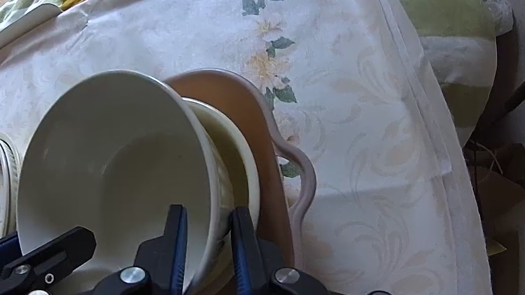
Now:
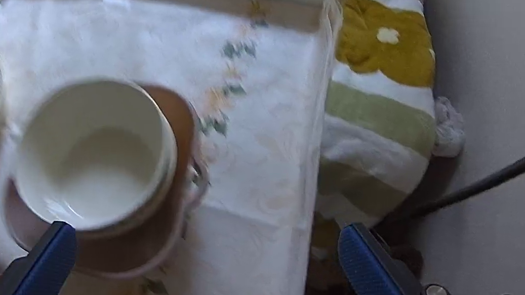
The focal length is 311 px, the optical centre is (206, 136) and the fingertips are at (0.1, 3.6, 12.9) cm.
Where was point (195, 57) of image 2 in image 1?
[216, 31]
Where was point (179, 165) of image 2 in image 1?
[260, 162]
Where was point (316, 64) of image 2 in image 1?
out of view
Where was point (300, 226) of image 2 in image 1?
[442, 171]
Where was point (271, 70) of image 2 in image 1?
[308, 6]
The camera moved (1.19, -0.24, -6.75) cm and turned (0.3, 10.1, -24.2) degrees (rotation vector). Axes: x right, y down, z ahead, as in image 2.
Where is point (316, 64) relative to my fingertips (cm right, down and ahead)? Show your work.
Match in image 1: out of view, so can't triangulate
Depth ≈ 29.0 cm
Right of the camera ≈ 10.9 cm
Down from the camera ≈ -7.2 cm
Offset = (right, down, depth) − fingertips = (10.9, -7.2, 29.0) − (0.1, 3.6, 12.9) = (10.8, -10.8, 16.1) cm
Would the fingertips close on that exact spot? no
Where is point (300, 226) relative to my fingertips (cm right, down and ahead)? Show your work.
Match in image 1: (442, 171)
Lens distortion: too large to triangulate
Depth ≈ 22.5 cm
Right of the camera ≈ 7.3 cm
Down from the camera ≈ 6.9 cm
Offset = (right, down, depth) − fingertips = (7.3, 6.9, 22.5) − (0.1, 3.6, 12.9) = (7.2, 3.3, 9.6) cm
Would the fingertips close on that exact spot? no
